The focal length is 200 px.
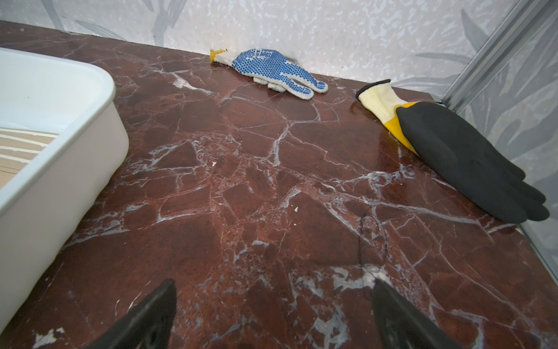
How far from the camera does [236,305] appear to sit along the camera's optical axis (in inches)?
5.76

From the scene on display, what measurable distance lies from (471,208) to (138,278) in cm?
33.9

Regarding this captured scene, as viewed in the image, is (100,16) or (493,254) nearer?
(493,254)

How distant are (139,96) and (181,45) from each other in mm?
189

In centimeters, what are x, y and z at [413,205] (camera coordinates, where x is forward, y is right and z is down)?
(21.8, 15.7, 3.1)

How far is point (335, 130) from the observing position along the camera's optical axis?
0.28 meters

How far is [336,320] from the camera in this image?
148 millimetres

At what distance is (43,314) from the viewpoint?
0.13m

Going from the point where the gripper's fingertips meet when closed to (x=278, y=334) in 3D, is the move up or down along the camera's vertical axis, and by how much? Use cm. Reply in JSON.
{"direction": "down", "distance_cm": 5.4}

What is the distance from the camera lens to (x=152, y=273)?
150mm

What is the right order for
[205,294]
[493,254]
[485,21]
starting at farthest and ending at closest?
1. [485,21]
2. [493,254]
3. [205,294]

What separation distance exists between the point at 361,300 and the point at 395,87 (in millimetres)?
412

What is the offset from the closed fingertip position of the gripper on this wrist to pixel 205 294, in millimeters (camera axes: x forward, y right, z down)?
(53, -51, 33)

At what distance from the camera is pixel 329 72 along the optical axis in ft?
1.33

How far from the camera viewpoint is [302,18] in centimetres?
34.8

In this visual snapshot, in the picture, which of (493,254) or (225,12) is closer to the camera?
(493,254)

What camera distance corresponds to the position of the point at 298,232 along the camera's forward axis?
185 mm

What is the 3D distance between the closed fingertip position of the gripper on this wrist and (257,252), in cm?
7.7

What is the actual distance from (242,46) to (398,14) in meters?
0.28

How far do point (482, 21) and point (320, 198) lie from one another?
0.41 m

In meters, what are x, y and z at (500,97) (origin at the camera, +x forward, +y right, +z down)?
(0.332, 0.388, -0.123)

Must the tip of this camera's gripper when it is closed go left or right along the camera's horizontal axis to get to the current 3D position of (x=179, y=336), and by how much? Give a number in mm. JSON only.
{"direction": "left", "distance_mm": 63}

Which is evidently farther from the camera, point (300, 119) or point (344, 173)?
point (300, 119)

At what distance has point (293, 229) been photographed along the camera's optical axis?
0.610 feet

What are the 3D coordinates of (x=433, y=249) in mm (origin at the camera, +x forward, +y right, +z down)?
(190, 156, 67)

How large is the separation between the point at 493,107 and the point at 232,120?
449 mm

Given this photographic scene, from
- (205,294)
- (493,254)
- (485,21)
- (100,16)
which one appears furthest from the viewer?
(100,16)
